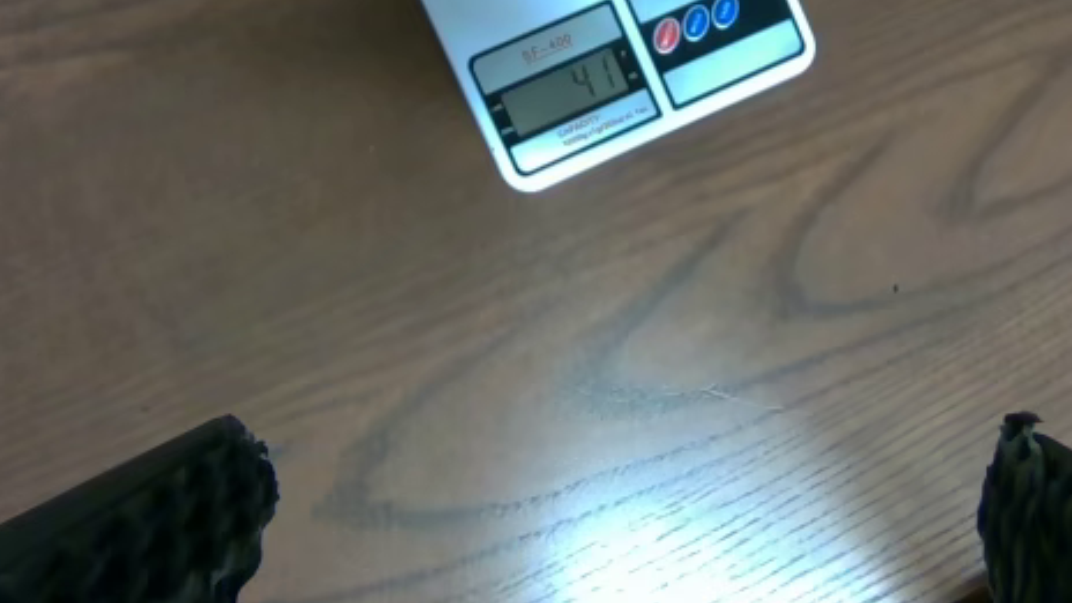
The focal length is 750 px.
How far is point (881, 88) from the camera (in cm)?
35.6
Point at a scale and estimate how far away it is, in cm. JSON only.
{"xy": [615, 12], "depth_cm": 32.4}
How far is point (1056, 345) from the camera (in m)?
0.35
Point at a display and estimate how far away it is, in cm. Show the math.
Location: (585, 82)
Endpoints: (508, 116), (620, 68)
Apparent size = √((620 − 508)² + (116 − 68)²) = 122 px
Physical size ≈ 5.2 cm
Depth = focal length × physical size / apparent size = 750 × 5.2 / 122 = 32.0 cm
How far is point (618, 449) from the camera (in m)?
0.33
